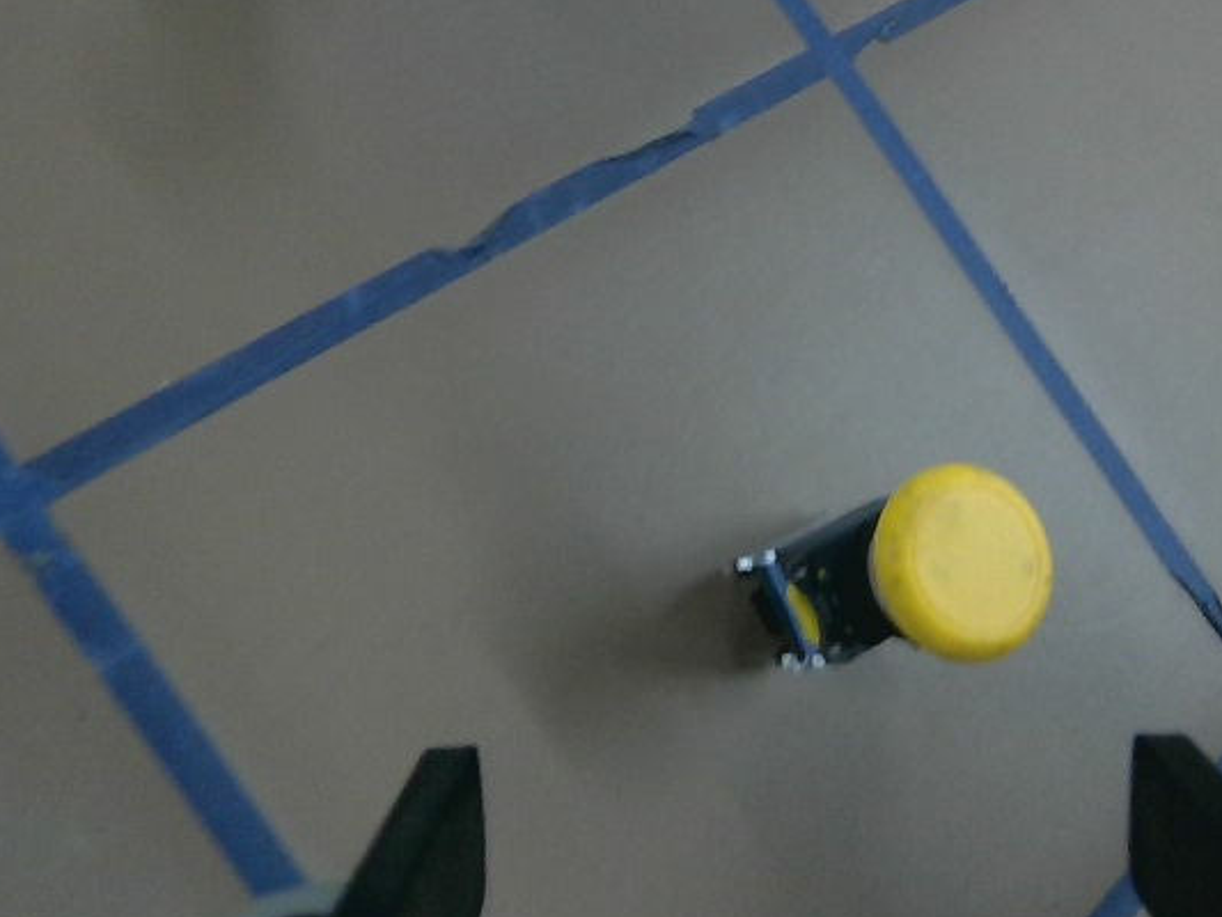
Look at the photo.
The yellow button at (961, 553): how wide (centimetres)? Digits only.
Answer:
3.6
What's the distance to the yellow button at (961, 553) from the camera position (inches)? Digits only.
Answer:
8.0
